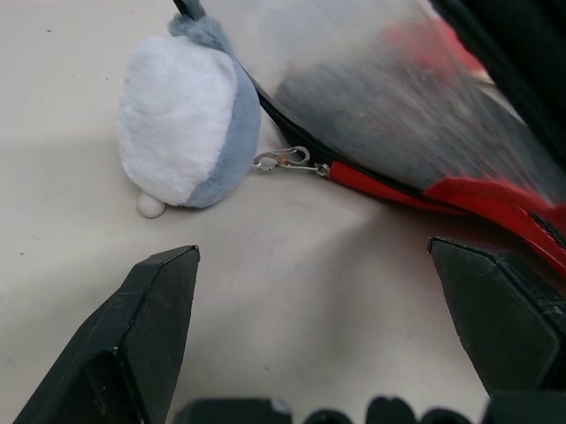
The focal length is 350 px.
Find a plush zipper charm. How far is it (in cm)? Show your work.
Position in the image: (187, 123)
Edges: (154, 37), (217, 203)
Size in the image = sqrt((217 - 154)^2 + (203 - 37)^2) = 178 px
Actual size: about 7.7 cm
Distance from the camera = focal length * actual size / size in the image = 350 * 7.7 / 178 = 15.1 cm
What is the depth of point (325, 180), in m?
0.200
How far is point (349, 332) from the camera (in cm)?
14.3
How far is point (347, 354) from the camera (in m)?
0.137
